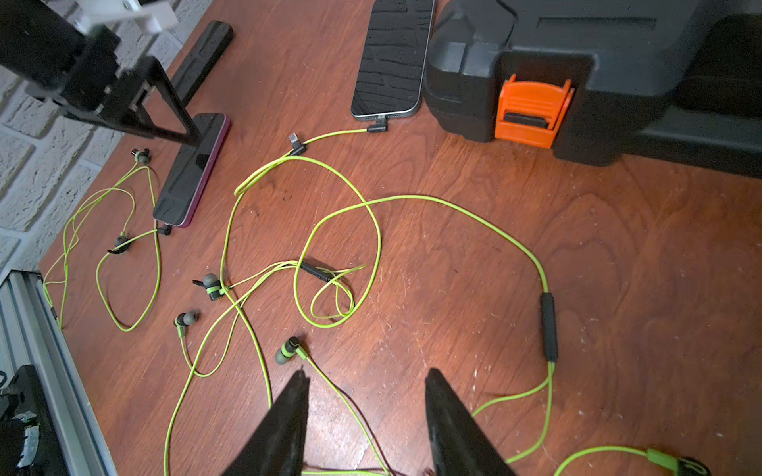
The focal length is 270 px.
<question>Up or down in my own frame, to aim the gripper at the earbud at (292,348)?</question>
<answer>down</answer>
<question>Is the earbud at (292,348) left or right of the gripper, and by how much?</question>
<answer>0.060 meters left</answer>
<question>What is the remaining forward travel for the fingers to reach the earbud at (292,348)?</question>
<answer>approx. 0.085 meters</answer>
